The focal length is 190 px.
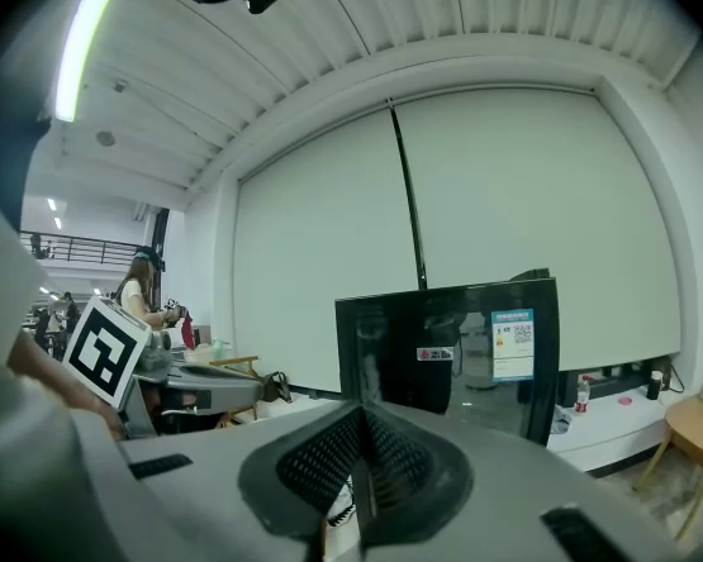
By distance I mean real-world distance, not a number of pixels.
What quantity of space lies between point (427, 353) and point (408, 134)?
1385mm

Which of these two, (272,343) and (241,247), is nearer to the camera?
(272,343)

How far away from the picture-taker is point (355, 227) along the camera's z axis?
1181 mm

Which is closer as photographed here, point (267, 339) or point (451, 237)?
point (451, 237)

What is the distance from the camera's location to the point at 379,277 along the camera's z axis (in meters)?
1.081

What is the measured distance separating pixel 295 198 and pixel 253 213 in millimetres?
523

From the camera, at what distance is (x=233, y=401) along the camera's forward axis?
0.486 feet

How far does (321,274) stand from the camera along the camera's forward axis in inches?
49.73

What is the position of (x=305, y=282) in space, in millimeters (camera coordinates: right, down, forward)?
(-315, 11, 1314)

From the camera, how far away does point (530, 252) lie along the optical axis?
28.88 inches

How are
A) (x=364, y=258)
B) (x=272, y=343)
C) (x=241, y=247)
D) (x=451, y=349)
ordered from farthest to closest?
1. (x=241, y=247)
2. (x=272, y=343)
3. (x=364, y=258)
4. (x=451, y=349)

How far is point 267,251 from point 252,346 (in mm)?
838

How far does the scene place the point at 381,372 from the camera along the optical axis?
0.299m

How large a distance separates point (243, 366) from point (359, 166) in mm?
1639

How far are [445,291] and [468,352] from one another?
98mm

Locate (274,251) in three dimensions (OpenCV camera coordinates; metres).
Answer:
(-0.616, -0.243, 1.490)

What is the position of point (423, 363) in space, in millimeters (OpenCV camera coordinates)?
(113, 129, 269)

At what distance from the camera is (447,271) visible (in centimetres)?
93.3

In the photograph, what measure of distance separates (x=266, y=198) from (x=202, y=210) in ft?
3.187

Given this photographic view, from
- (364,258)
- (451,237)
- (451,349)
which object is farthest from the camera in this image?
(364,258)

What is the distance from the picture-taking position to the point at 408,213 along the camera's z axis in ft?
3.429

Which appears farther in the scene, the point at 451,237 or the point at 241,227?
the point at 241,227

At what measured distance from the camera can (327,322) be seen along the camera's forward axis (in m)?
1.214
